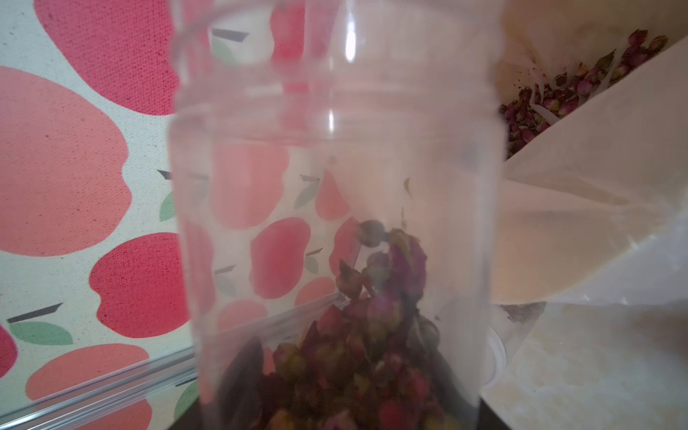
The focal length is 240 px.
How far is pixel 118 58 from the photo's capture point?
244 millimetres

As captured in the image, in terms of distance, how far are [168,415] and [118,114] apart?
0.46m

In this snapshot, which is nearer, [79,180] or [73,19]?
[73,19]

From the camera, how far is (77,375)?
0.34 metres

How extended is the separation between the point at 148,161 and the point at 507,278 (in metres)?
0.37

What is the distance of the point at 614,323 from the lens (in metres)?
0.26

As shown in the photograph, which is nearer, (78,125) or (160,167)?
(78,125)

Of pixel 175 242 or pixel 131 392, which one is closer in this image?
pixel 175 242

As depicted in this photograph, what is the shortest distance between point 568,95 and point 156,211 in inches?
19.92

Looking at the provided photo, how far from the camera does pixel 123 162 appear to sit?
0.28 m

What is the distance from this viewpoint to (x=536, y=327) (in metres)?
0.32

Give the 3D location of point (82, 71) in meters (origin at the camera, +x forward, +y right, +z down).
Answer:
(0.234, -0.251, -0.128)

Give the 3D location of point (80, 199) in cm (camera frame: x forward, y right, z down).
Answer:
(27.2, -29.4, -1.2)

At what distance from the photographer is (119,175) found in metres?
0.28

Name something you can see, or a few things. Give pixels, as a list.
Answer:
- dried flower tea [371,335]
- held jar [335,192]

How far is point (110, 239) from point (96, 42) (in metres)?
0.21

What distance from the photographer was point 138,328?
36.8 cm

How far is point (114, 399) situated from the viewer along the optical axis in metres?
0.38
